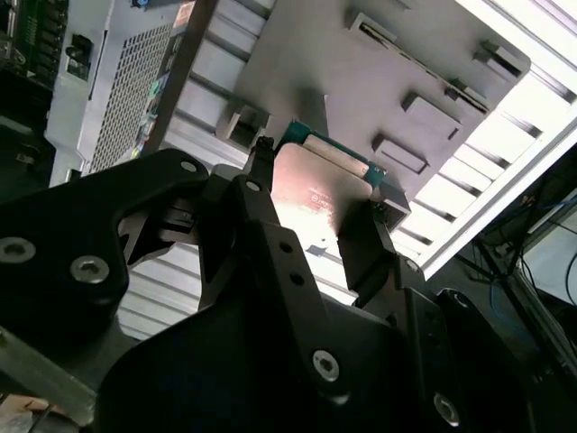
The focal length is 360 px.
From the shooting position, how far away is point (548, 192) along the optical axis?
1.241 meters

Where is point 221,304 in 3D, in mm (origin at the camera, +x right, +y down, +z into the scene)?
(-14, 19, 75)

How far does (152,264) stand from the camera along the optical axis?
470 mm

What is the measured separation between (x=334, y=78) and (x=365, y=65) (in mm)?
29

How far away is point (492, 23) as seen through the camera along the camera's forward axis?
294 millimetres

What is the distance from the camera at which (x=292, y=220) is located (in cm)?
15.9

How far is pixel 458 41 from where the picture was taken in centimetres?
30.1

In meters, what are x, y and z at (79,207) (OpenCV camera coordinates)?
(-0.044, -0.002, 0.075)

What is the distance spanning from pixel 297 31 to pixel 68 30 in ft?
0.638

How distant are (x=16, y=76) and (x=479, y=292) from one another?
1.768 meters

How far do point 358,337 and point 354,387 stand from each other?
19 mm

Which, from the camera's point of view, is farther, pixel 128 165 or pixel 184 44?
pixel 184 44

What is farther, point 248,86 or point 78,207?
point 248,86

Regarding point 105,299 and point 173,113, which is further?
point 173,113

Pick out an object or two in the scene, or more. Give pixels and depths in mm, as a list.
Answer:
- cpu (317, 185): 147 mm

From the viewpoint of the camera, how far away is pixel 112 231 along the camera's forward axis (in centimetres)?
7.4

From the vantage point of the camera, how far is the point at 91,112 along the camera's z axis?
0.184 m

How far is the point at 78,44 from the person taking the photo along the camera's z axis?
0.530 feet
